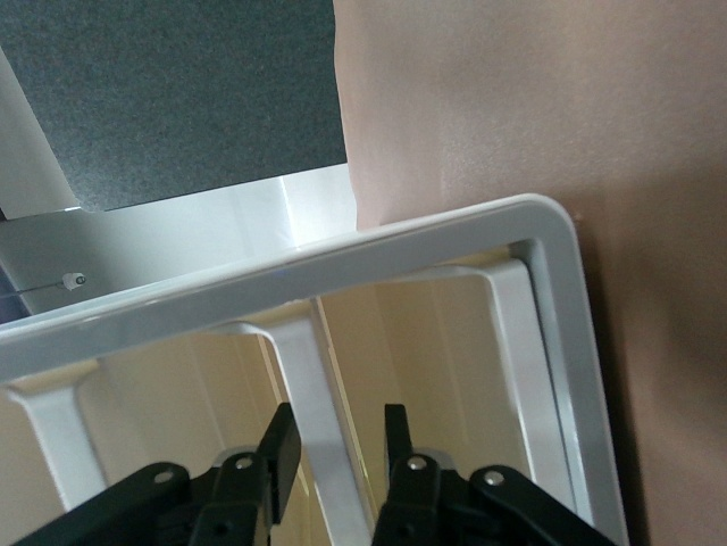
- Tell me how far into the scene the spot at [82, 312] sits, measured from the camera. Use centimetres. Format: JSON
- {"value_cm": 11.4}
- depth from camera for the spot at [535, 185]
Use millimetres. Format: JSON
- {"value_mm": 160}
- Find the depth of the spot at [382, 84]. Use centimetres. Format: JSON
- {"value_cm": 33.0}
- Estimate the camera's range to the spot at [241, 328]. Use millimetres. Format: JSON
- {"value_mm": 122}
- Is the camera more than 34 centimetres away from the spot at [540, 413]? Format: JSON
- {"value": false}
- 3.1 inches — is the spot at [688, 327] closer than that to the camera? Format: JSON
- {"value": false}
